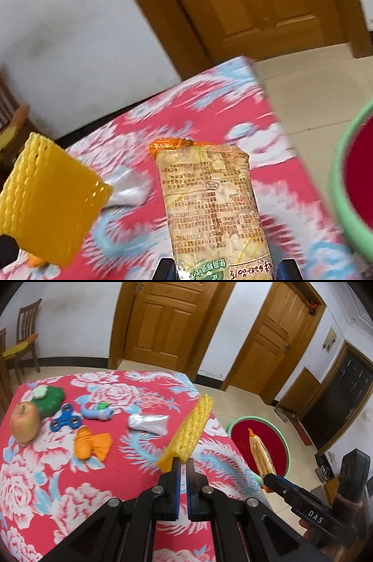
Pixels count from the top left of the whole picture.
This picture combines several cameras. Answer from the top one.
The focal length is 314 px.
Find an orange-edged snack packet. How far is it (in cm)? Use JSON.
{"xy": [215, 230], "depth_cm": 12.4}
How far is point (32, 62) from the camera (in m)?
1.509
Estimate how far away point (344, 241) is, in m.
0.186
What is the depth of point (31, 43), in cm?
141.3
